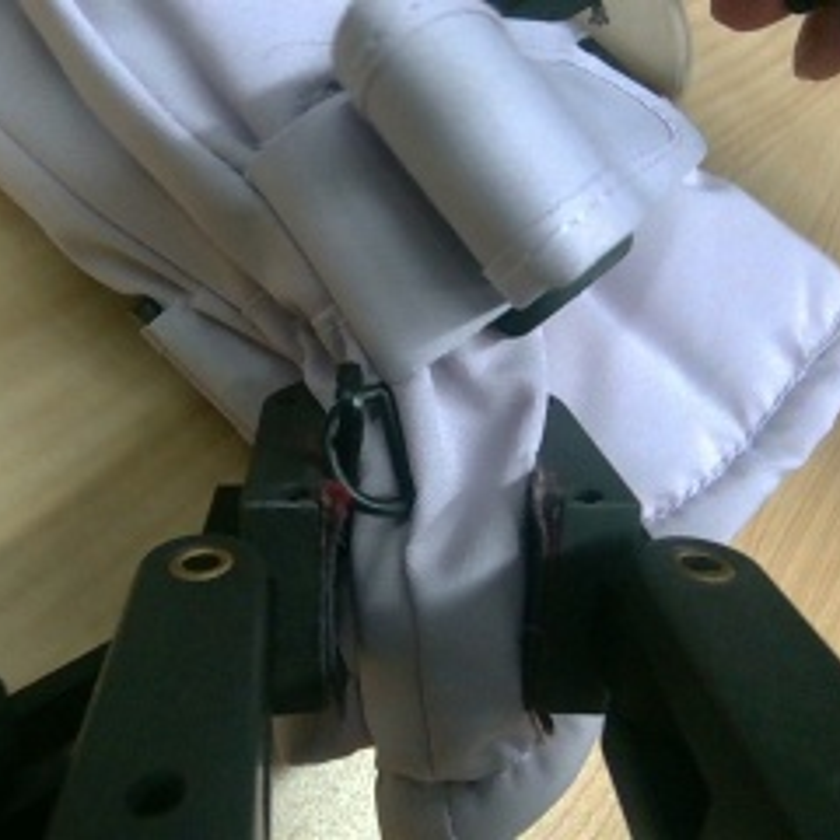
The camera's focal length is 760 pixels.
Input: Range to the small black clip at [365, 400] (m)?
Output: Approximately 0.089 metres.
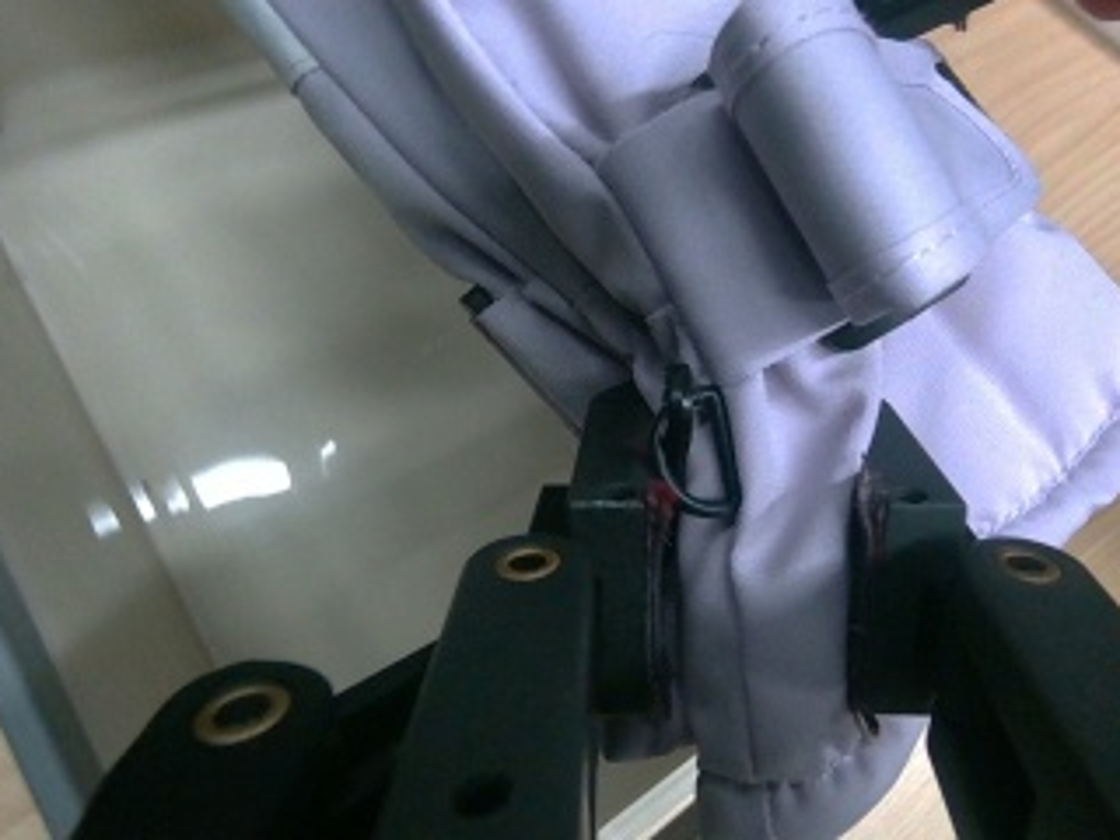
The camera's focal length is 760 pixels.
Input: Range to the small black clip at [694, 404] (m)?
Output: Approximately 0.088 metres.
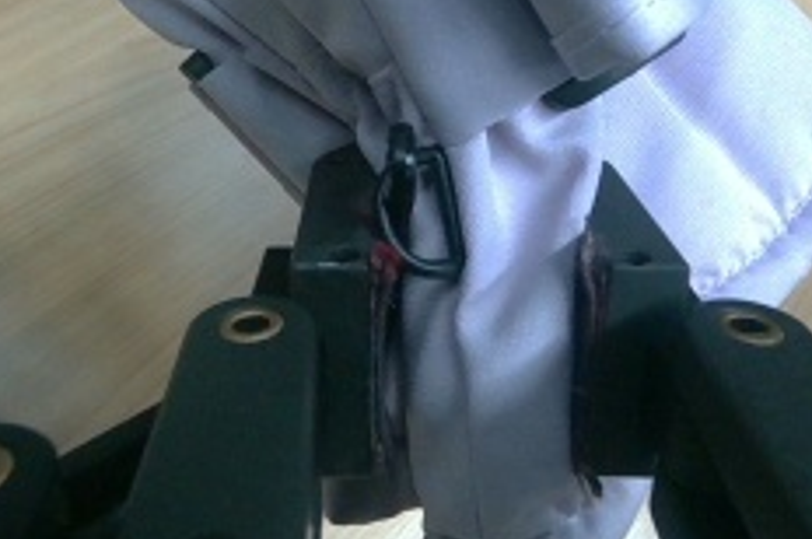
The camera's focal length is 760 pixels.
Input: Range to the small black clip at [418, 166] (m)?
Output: Approximately 0.089 metres.
